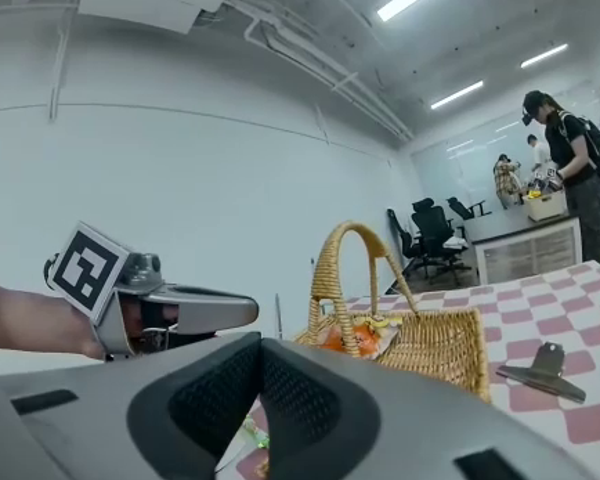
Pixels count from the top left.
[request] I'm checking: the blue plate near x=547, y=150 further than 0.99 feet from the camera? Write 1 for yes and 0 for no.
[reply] blue plate not visible
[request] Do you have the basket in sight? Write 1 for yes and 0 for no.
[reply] 1
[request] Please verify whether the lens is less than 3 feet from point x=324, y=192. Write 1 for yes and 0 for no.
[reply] 0
